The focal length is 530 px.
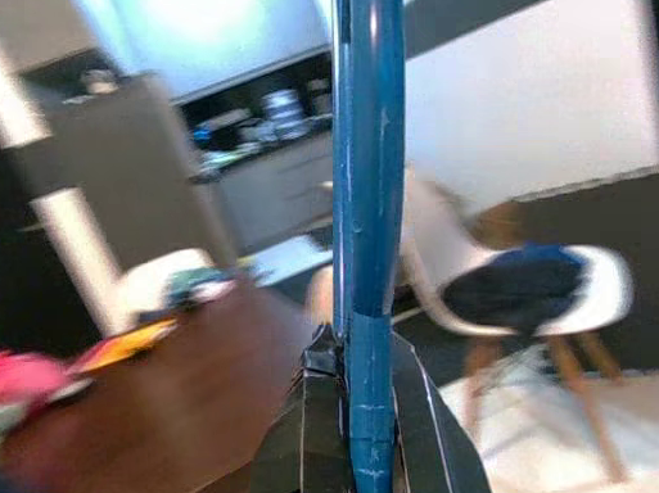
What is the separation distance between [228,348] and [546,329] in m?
0.616

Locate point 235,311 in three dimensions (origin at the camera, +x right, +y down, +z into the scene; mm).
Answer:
(-170, 118, 951)

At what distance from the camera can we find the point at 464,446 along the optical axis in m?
0.075

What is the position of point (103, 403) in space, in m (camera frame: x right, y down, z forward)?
(-0.346, 0.241, 0.789)

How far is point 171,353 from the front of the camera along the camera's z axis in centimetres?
87.5

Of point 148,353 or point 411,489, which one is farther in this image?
point 148,353

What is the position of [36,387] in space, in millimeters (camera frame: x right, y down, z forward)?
(-473, 227, 828)

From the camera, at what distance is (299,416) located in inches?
3.08

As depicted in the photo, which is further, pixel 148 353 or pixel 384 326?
pixel 148 353

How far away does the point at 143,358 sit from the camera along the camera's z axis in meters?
0.897

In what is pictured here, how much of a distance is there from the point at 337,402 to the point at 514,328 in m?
1.043

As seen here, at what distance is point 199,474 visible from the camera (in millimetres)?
525

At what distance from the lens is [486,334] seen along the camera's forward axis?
43.41 inches

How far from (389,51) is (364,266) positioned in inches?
1.06

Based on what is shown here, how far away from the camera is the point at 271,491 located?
69 millimetres

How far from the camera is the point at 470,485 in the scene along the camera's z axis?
0.069m

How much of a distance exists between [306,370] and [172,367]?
2.587 ft

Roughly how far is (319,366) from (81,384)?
35.37 inches

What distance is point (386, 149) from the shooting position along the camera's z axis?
6.5 centimetres
